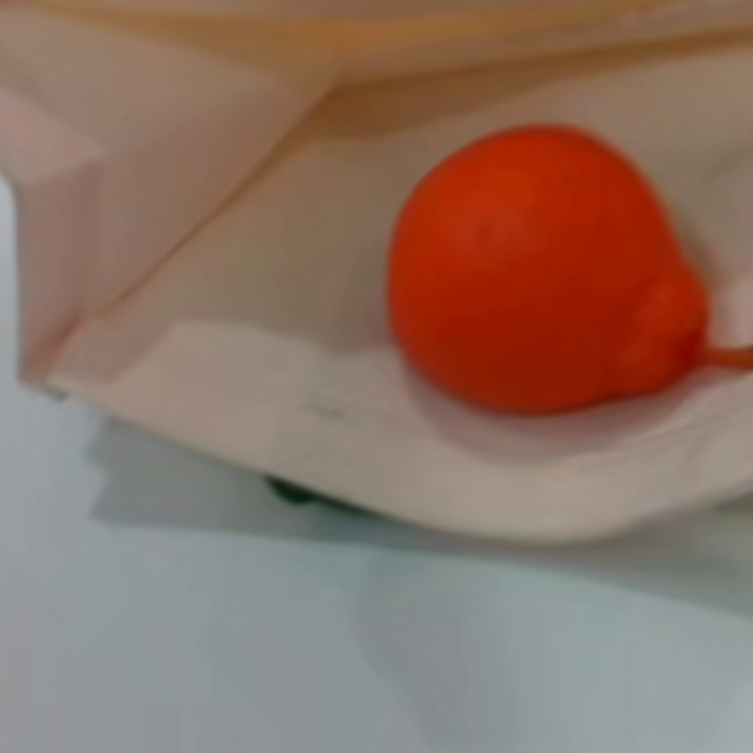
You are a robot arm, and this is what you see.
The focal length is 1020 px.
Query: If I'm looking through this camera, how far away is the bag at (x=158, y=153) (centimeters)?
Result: 32.5 cm
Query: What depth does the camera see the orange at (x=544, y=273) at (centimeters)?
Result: 26.4 cm
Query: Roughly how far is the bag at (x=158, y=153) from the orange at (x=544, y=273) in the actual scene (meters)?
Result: 0.135 m
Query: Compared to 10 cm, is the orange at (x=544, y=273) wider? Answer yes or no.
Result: No
